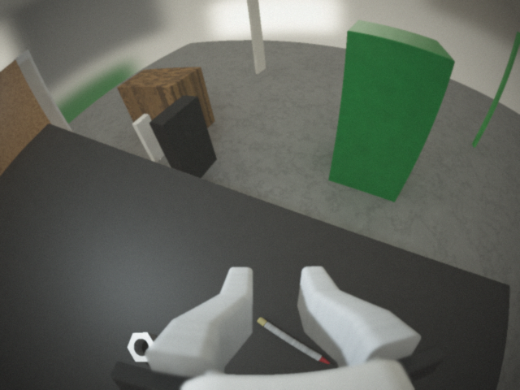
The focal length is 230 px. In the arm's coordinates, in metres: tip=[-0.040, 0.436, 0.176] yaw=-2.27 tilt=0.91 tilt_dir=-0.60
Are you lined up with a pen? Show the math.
Pen: at (292, 340)
Where the gripper would land, going straight down: (281, 327)
Gap right in the image ≈ 0.012 m
Gap up in the image ≈ -0.017 m
Image right, in the arm's axes = (cos(yaw), sin(yaw)) = (cos(-2.27), sin(-2.27)) = (-0.644, -0.765)
Image up, in the arm's axes = (-sin(yaw), cos(yaw)) = (0.765, -0.644)
Move = gap right * image right + gap up * image up = 0.012 * (-0.644, -0.765) + (-0.017) * (0.765, -0.644) = (-0.021, 0.002) m
Goal = tip + move = (-0.040, 0.436) + (-0.021, 0.002) = (-0.061, 0.438) m
Length of the move = sqrt((-0.021)^2 + 0.002^2) = 0.021 m
Lined up (within 0.02 m)? 0.021 >= 0.02, so no
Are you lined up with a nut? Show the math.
Nut: at (138, 344)
Where the gripper would land, going straight down: (281, 327)
Gap right in the image ≈ -0.185 m
Gap up in the image ≈ -0.038 m
Image right, in the arm's axes = (cos(yaw), sin(yaw)) = (cos(-2.27), sin(-2.27)) = (-0.644, -0.765)
Image up, in the arm's axes = (-sin(yaw), cos(yaw)) = (0.765, -0.644)
Move = gap right * image right + gap up * image up = -0.185 * (-0.644, -0.765) + (-0.038) * (0.765, -0.644) = (0.090, 0.166) m
Goal = tip + move = (-0.040, 0.436) + (0.090, 0.166) = (0.050, 0.602) m
Length of the move = sqrt(0.090^2 + 0.166^2) = 0.189 m
Lined up (within 0.02 m)? 0.189 >= 0.02, so no
